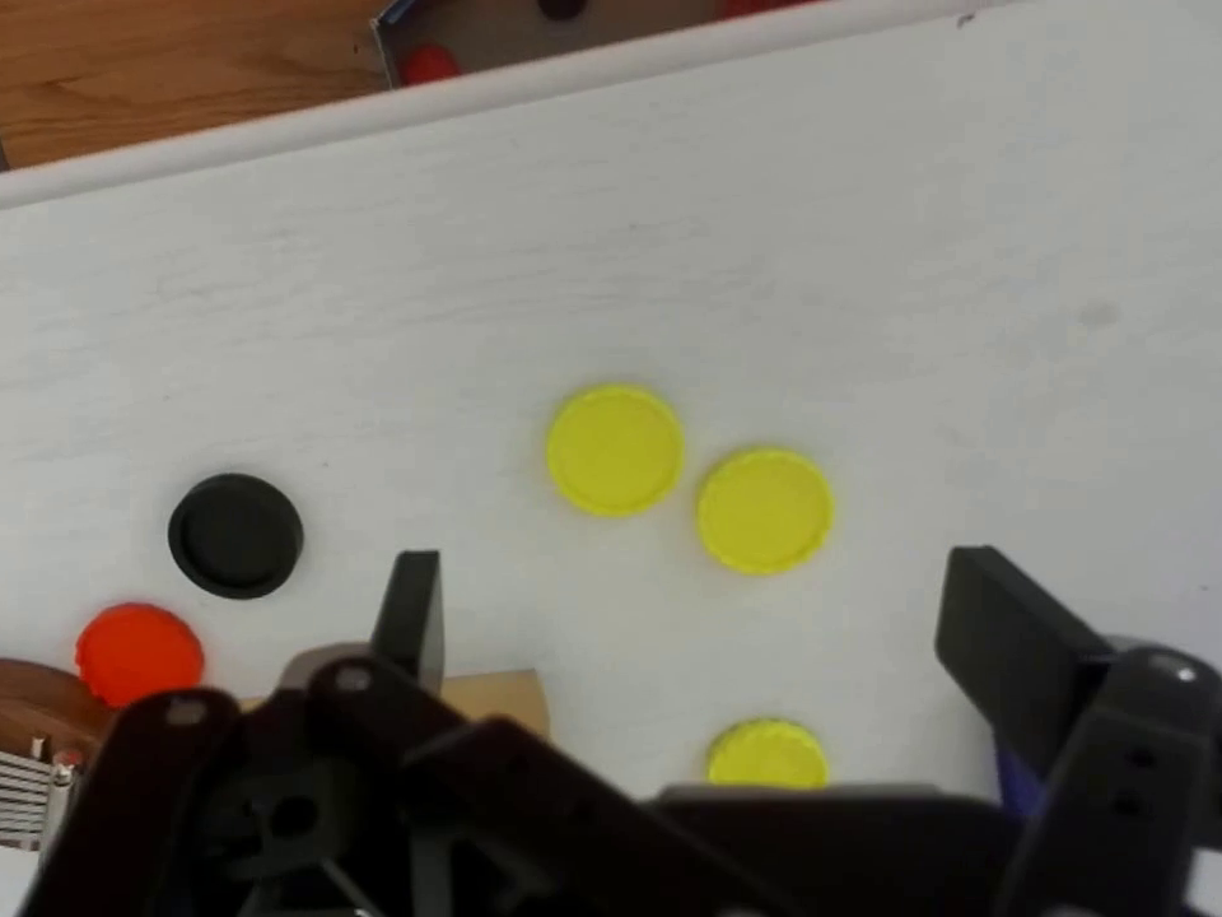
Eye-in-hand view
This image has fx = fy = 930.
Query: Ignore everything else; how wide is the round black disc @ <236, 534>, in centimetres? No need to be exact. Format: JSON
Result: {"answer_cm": 3}
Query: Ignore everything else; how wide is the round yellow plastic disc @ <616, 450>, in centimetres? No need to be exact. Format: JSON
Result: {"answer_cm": 3}
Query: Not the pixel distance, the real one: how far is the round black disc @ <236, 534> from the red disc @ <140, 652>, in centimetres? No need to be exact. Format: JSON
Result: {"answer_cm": 5}
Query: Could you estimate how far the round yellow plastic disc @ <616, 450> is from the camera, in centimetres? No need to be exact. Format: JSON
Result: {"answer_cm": 21}
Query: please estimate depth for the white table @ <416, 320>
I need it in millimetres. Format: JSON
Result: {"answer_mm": 207}
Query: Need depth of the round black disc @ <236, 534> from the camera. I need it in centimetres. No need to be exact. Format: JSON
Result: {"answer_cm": 23}
